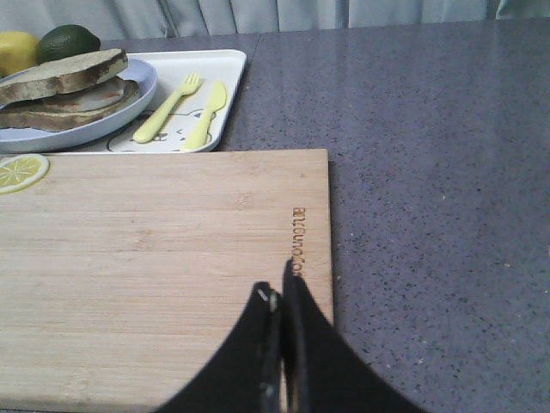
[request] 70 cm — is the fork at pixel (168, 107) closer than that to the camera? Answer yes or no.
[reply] Yes.
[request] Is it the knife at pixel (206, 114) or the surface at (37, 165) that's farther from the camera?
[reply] The knife at pixel (206, 114) is deeper.
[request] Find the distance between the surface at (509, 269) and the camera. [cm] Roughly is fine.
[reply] Roughly 29 cm.
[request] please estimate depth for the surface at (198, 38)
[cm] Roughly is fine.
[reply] 71 cm.
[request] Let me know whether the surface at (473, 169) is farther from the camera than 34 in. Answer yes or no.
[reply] No.
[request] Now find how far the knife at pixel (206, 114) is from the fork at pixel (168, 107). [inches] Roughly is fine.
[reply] Looks like 2 in.
